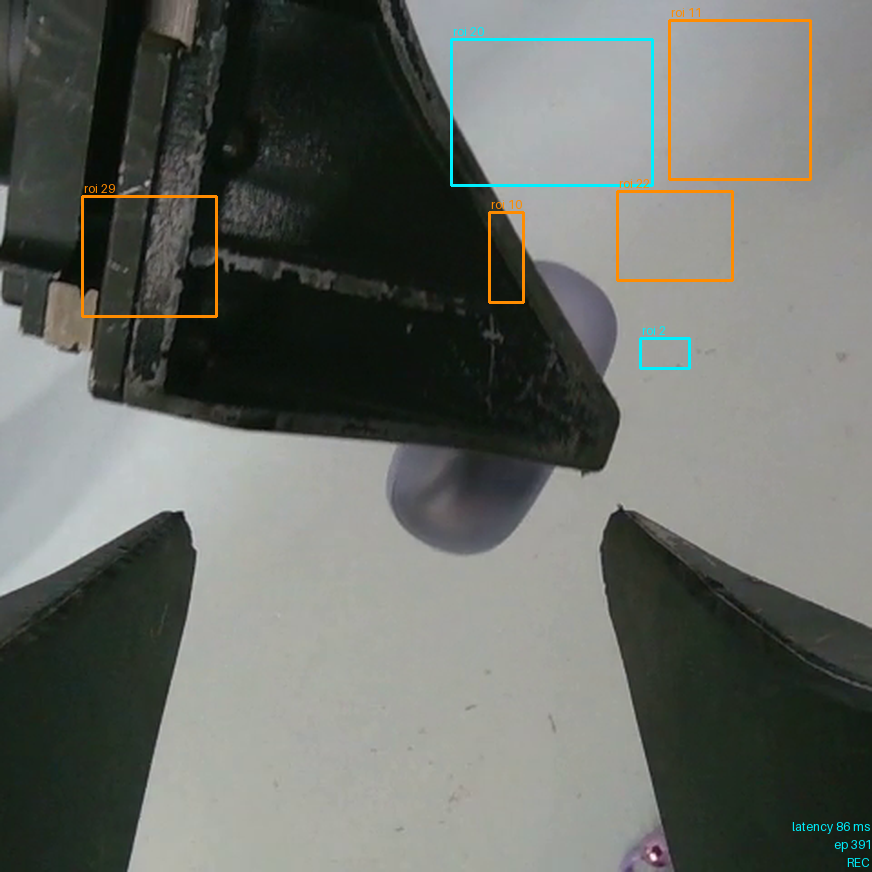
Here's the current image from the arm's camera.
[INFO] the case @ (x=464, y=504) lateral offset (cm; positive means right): 1.3
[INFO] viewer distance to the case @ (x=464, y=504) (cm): 14.6
